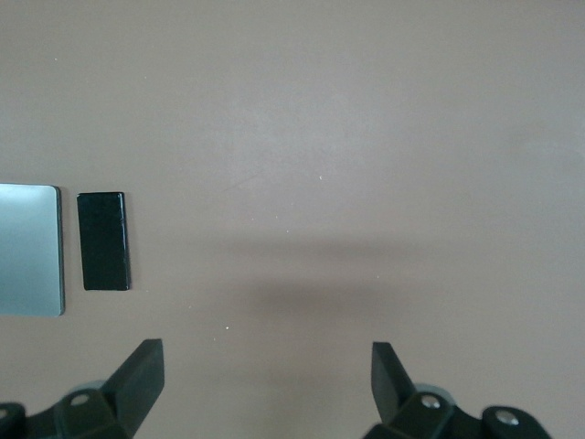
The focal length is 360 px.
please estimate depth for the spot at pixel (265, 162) 54.4 centimeters.
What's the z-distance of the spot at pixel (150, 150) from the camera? 54.3 centimeters.
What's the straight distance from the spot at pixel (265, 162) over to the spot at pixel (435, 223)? 28.1 centimeters.
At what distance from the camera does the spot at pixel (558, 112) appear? 53.0 centimeters.
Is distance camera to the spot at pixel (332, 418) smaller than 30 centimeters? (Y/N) N.
